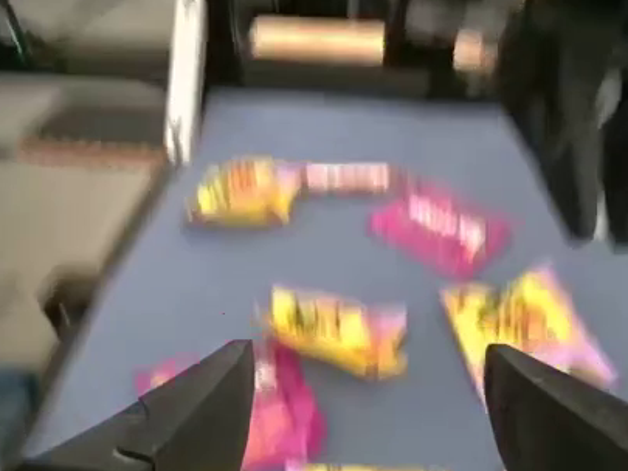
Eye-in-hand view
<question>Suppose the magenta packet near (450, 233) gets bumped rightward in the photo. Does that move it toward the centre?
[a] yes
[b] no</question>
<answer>b</answer>
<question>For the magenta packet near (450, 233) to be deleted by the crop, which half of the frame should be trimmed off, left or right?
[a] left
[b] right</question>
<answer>b</answer>
